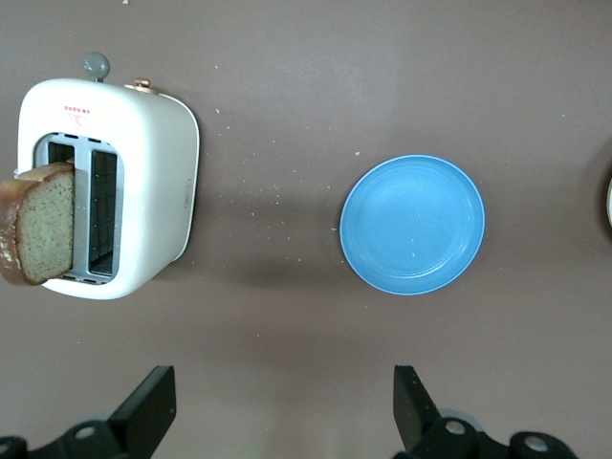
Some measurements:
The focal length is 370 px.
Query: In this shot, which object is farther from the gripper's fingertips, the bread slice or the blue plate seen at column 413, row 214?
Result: the blue plate
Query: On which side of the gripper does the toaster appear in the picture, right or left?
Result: left
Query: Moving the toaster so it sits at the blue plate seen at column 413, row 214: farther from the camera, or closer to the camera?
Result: farther
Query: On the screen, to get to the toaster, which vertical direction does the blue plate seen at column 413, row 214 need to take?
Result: up
